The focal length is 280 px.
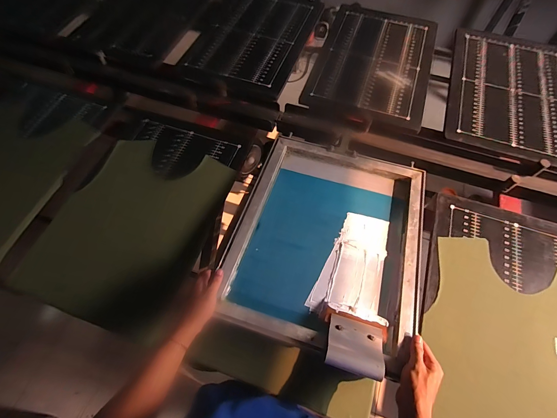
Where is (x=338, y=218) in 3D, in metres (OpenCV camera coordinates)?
(0.150, 0.023, 0.702)

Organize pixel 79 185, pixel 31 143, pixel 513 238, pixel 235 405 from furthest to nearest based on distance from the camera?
pixel 31 143, pixel 79 185, pixel 513 238, pixel 235 405

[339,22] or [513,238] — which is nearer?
[513,238]

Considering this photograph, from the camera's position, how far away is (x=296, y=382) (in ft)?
1.882

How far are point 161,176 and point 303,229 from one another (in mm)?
444

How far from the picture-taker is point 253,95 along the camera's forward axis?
0.950 m

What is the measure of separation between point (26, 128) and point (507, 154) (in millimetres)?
1486

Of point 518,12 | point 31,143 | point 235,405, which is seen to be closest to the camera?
point 235,405

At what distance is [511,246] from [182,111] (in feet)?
3.315

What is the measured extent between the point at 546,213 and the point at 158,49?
6.628 ft

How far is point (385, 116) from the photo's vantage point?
2.883 feet

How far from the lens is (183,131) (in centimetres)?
85.0

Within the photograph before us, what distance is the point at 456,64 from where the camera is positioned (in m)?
0.973

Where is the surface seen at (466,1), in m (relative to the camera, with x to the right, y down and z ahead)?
(1.205, -1.329, 1.803)

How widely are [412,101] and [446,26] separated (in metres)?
1.503

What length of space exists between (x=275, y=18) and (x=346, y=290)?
41.86 inches

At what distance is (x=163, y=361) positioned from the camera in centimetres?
46.5

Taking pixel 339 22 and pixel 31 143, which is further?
pixel 31 143

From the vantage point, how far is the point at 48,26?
107.1cm

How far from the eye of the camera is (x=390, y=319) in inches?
22.37

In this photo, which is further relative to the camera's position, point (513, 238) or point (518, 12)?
point (518, 12)

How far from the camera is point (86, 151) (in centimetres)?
82.2

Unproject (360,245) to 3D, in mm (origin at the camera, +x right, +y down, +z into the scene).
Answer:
(191, 84, 656)
